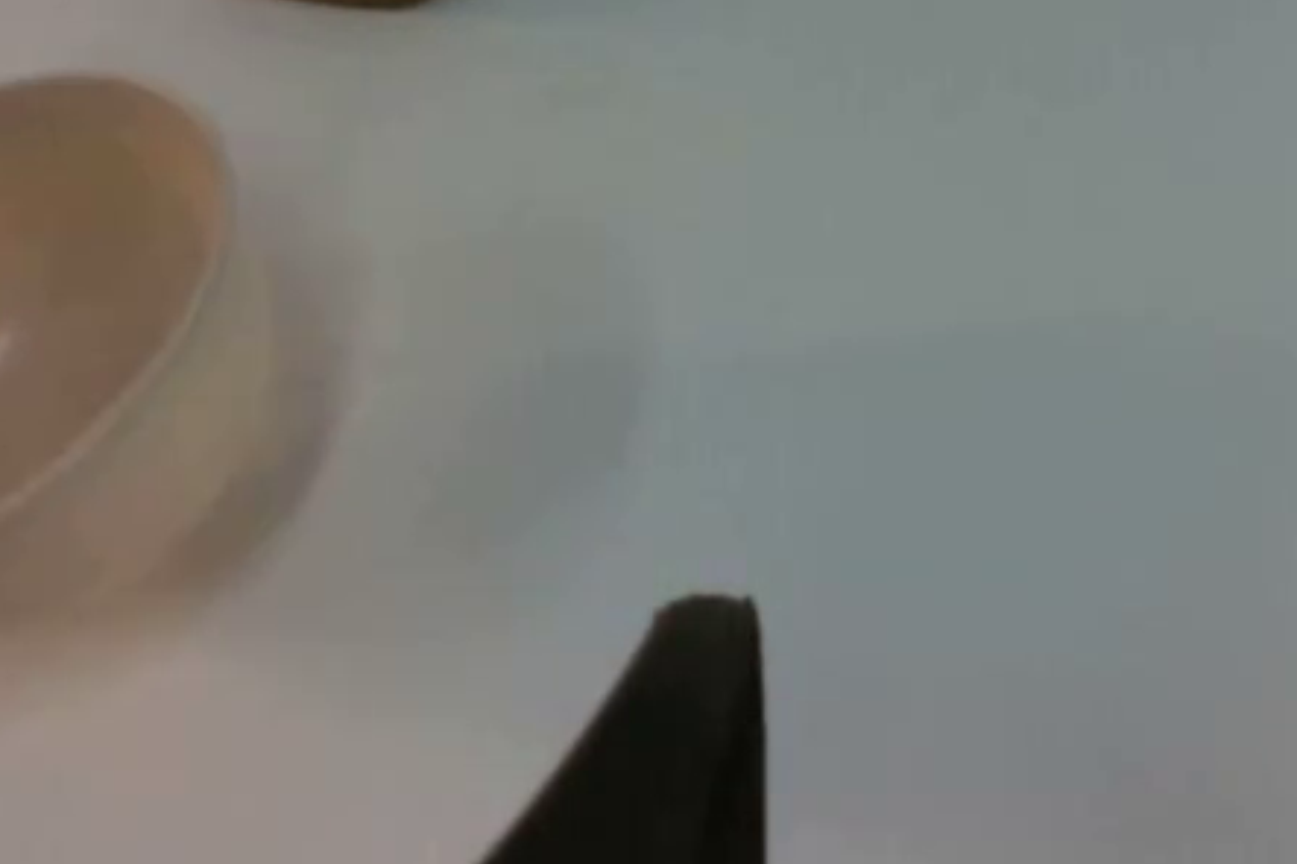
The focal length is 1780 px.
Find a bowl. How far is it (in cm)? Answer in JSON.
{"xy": [83, 285], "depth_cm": 48.7}
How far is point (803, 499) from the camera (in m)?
0.454
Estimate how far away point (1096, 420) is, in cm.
46.5
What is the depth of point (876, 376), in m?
0.478
